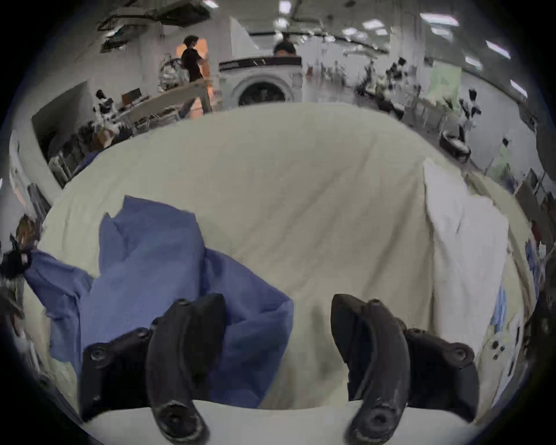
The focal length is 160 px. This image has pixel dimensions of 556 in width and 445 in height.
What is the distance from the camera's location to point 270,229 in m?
0.194

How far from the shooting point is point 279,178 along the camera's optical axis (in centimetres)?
24.9

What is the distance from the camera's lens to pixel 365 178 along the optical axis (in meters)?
0.246

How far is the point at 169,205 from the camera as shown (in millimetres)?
207

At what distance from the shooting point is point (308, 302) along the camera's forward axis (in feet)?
0.468

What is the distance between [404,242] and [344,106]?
2.288ft

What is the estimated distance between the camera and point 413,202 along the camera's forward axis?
210mm

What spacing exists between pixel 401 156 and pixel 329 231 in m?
0.314

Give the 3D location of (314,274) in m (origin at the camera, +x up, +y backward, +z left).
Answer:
(-0.052, -0.159, -0.037)

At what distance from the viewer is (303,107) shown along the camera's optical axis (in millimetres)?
526

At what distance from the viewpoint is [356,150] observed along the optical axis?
304 millimetres

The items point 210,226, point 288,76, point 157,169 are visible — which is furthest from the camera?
point 288,76

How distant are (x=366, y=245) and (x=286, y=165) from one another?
180mm

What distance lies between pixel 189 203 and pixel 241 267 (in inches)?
5.51

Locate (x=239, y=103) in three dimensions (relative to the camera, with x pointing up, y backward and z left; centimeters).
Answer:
(89.0, -100.4, 29.1)

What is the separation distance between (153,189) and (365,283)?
1.226 ft

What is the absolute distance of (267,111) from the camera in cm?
50.0

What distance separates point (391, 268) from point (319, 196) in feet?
0.429

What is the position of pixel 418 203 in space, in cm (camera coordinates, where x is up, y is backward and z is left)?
(3.2, -20.8, -23.5)

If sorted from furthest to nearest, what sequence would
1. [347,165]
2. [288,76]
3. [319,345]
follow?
[288,76]
[347,165]
[319,345]

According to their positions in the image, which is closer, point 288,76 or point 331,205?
point 331,205

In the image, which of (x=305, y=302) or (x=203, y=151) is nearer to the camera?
(x=305, y=302)
